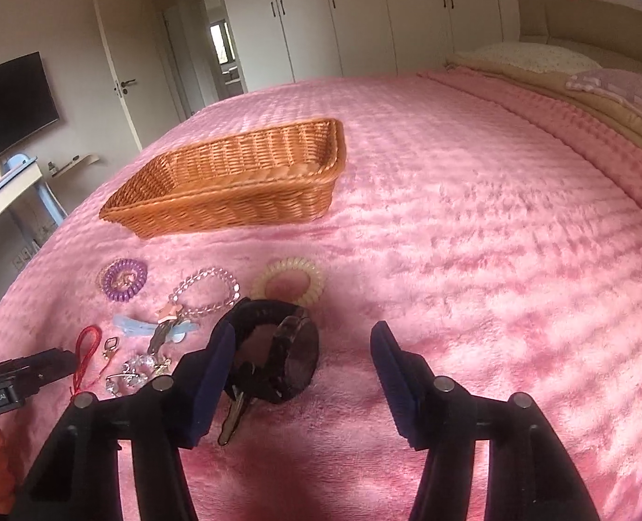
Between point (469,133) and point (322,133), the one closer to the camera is point (322,133).
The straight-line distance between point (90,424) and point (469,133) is 23 inches.
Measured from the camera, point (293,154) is 15 inches away.
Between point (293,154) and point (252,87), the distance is 74 inches.
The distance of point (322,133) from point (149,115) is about 98 inches.
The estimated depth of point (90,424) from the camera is 2 inches.
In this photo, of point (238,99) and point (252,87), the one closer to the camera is point (238,99).
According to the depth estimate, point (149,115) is 78 inches from the camera.
